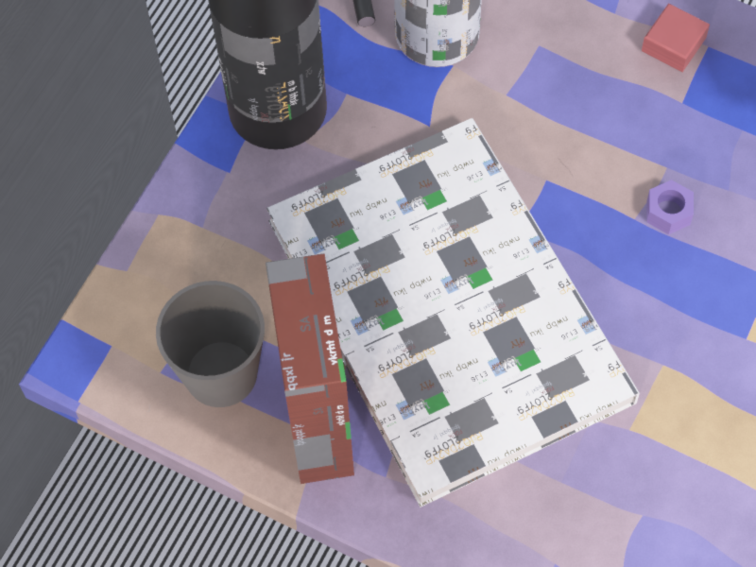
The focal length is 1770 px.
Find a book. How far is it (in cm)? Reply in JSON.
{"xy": [454, 311], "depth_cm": 125.8}
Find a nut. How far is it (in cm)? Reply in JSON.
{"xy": [676, 197], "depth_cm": 130.8}
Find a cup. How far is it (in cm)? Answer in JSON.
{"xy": [213, 341], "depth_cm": 126.5}
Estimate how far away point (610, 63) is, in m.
1.370
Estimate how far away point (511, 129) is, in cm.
134.5
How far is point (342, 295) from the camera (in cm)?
126.5
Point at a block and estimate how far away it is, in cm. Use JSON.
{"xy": [675, 37], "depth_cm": 135.4}
